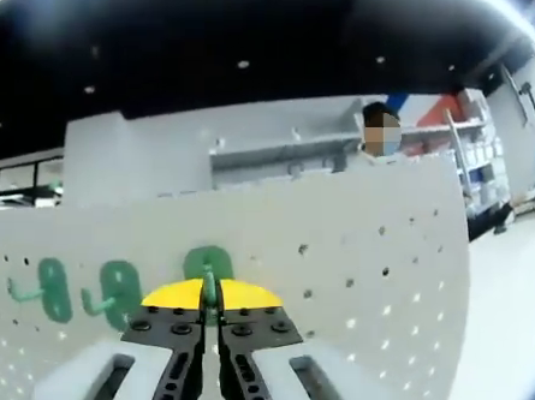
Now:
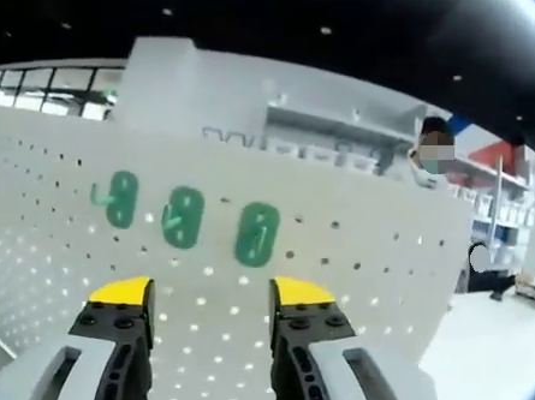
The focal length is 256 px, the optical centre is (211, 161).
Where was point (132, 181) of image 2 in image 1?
[58, 268]
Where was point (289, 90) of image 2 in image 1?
[225, 134]
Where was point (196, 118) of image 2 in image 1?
[145, 188]
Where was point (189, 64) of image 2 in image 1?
[122, 136]
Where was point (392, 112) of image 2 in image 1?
[330, 117]
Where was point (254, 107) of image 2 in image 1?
[198, 161]
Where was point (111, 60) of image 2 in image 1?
[48, 152]
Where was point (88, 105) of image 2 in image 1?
[38, 201]
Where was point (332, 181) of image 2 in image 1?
[278, 198]
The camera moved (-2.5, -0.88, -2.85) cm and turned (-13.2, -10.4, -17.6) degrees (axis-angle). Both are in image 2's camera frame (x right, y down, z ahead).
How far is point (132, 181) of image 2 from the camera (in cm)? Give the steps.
Match in image 1: (58, 268)
Lens distortion: too large to triangulate
Depth ≈ 18.7 cm
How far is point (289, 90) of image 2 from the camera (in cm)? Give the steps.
Match in image 1: (225, 134)
Lens distortion: small
With the camera's turn undone = (225, 134) rotated by (13.2, 10.4, 17.6) degrees = (292, 84)
Shift in y = 84 − 90 = -6 px, too small to triangulate
Depth ≈ 258.4 cm
